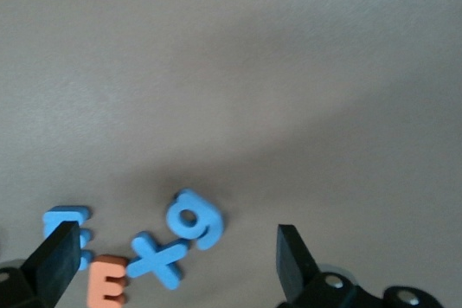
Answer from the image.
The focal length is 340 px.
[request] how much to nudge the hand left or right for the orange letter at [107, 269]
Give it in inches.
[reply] 1.7 in left
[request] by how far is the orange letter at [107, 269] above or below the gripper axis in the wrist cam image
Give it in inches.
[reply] 1.2 in down
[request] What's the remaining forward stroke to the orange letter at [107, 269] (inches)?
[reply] About 1.1 in
